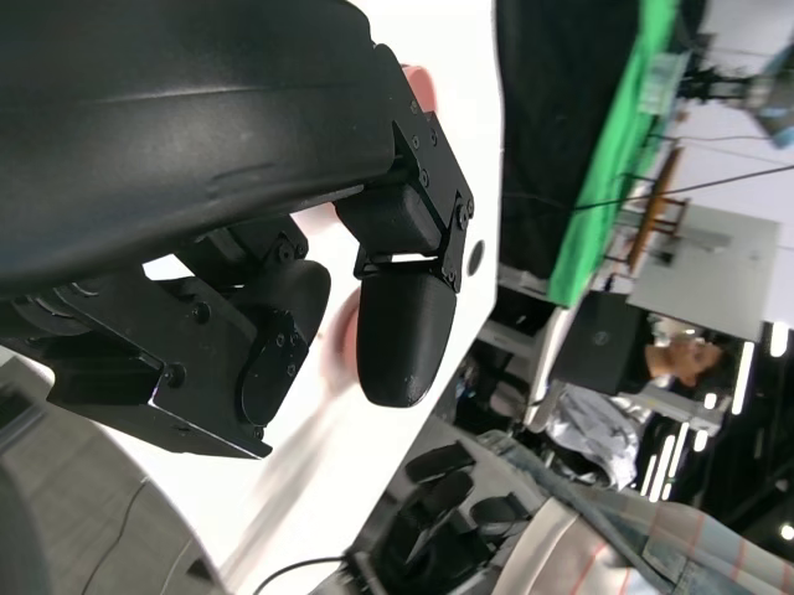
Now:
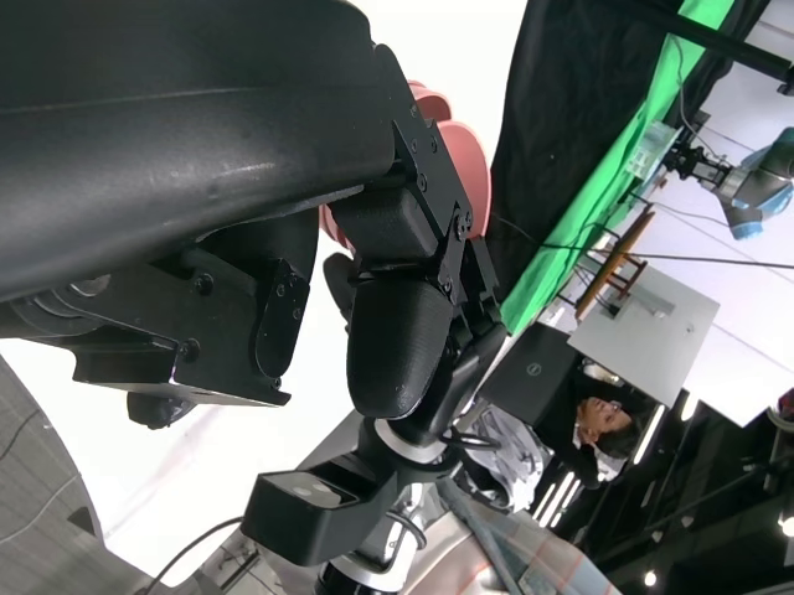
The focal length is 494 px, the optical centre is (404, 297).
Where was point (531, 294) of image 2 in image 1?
[577, 261]
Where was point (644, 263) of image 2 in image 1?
[686, 200]
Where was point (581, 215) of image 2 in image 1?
[606, 168]
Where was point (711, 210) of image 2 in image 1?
[744, 127]
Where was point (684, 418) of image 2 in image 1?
[775, 353]
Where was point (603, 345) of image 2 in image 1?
[666, 296]
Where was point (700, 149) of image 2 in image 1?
[713, 69]
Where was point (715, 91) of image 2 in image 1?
[714, 6]
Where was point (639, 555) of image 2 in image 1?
[767, 510]
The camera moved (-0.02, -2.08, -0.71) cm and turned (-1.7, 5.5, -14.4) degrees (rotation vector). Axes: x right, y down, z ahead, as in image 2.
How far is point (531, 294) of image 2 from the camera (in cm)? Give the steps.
In image 1: (577, 261)
Lens distortion: small
With the camera's turn undone = (577, 261) rotated by (1.7, -5.5, 14.4) degrees = (531, 285)
Shift in y = 285 - 294 = -9 px, too small to triangulate
Depth by eye ≈ 116.3 cm
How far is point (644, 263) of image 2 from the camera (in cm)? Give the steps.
In image 1: (686, 200)
Lens distortion: small
With the camera's turn undone = (686, 200) rotated by (1.7, -5.5, 14.4) degrees = (644, 254)
Shift in y = 254 - 263 = -9 px, too small to triangulate
Depth by eye ≈ 124.3 cm
